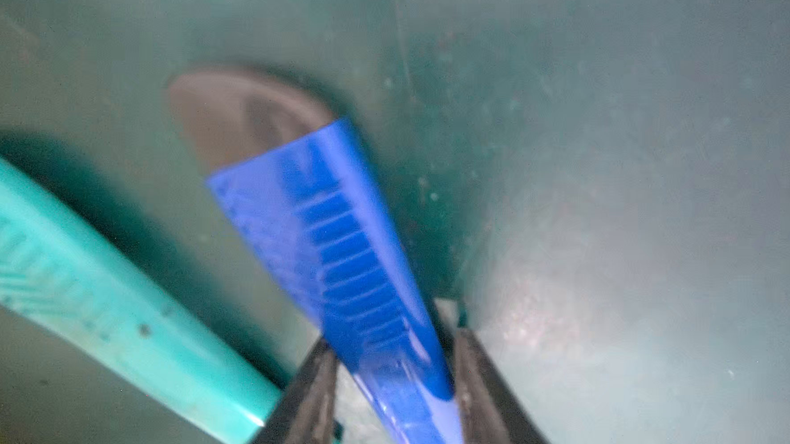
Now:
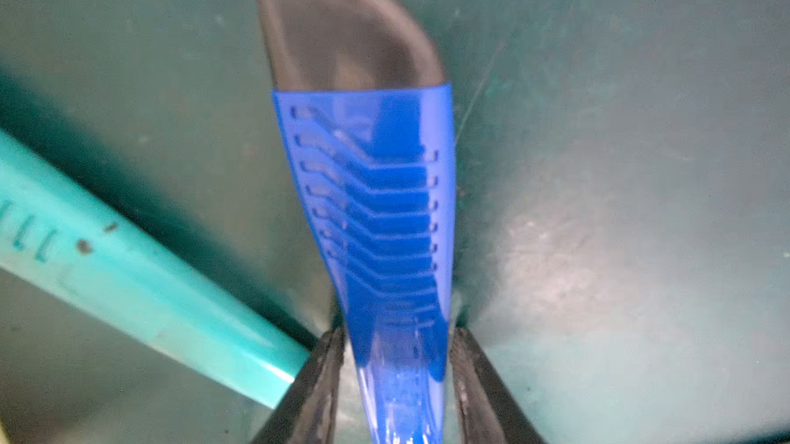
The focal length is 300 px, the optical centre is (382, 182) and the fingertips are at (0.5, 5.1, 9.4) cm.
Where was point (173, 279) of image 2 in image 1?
[211, 357]
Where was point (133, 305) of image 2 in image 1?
[175, 381]
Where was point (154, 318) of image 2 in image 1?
[189, 391]
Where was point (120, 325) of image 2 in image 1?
[159, 396]
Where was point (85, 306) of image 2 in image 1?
[136, 381]
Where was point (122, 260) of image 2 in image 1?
[172, 341]
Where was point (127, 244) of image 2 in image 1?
[178, 326]
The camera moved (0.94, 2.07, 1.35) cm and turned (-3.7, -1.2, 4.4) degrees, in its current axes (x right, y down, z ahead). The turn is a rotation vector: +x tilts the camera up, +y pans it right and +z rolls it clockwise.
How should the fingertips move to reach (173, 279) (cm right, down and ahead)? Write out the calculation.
In image 1: (211, 357)
Lens distortion: small
Without the rotation = (211, 357) rotated by (3.7, 1.2, -4.4) degrees = (238, 342)
Disparity in x = 238 - 173 = 65 px
Pixels from centre = 238 - 382 = -144 px
Depth = (focal length × move right - pixels from centre × move ahead) / disparity = (300 × 0.94 - (-144) × 1.35) / 65 = (282 - (-194.4)) / 65 = 476.4 / 65 = 7.3 cm
Right of the camera ≈ -5.1 cm
Down from the camera ≈ 2.2 cm
Offset = (right, down, depth) - fingertips = (-5.1, 2.2, 7.3) - (0.5, 5.1, 9.4) = (-5.6, -2.9, -2.1) cm
Between the fingers? no
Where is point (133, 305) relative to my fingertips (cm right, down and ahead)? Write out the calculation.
In image 1: (175, 381)
Lens distortion: small
Without the rotation = (175, 381) rotated by (3.7, 1.2, -4.4) degrees = (206, 366)
Disparity in x = 206 - 133 = 73 px
Pixels from centre = 206 - 382 = -176 px
Depth = (focal length × move right - pixels from centre × move ahead) / disparity = (300 × 0.94 - (-176) × 1.35) / 73 = (282 - (-237.6)) / 73 = 519.6 / 73 = 7.1 cm
Right of the camera ≈ -6.0 cm
Down from the camera ≈ 2.7 cm
Offset = (right, down, depth) - fingertips = (-6.0, 2.7, 7.1) - (0.5, 5.1, 9.4) = (-6.5, -2.4, -2.3) cm
Between the fingers? no
